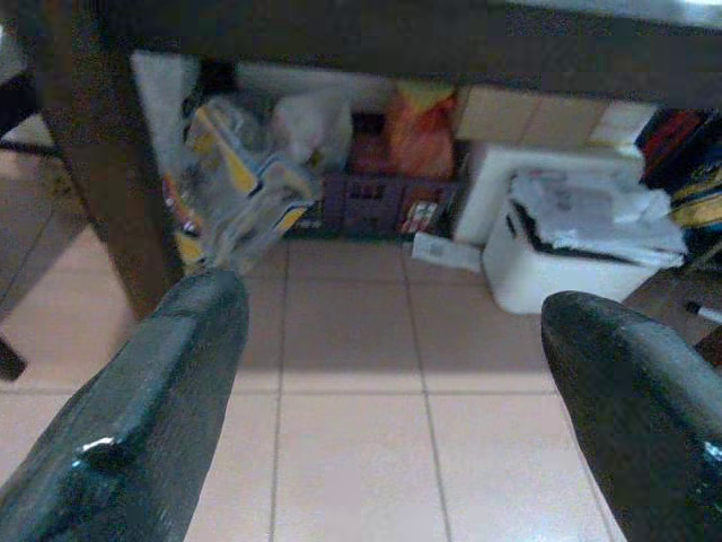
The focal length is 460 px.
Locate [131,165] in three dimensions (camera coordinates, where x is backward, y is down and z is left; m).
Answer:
(-0.444, -0.101, 0.227)

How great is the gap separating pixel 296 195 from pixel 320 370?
0.34 metres

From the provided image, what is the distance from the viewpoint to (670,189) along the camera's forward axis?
1.06 metres

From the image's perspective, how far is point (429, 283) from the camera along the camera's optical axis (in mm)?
1054

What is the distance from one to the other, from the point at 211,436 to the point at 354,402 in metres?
0.80

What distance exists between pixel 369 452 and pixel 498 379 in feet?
0.98

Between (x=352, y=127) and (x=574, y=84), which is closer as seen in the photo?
(x=574, y=84)

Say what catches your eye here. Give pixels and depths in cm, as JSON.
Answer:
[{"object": "dark crate", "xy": [378, 203], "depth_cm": 105.2}, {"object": "white box", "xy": [564, 254], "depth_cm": 87.3}]

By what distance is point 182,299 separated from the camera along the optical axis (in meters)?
0.08

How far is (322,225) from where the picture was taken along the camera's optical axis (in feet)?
3.57

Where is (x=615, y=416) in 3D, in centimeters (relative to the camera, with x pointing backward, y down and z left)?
(-7.4, 2.3, -4.0)

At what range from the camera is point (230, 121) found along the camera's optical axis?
31.57 inches

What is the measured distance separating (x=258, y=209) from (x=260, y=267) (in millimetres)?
221

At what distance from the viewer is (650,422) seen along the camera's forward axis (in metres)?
0.07

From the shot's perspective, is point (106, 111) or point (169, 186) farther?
point (169, 186)

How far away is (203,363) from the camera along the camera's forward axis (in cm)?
7.3

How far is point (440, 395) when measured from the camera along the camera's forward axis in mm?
881

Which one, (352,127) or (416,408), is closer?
(416,408)
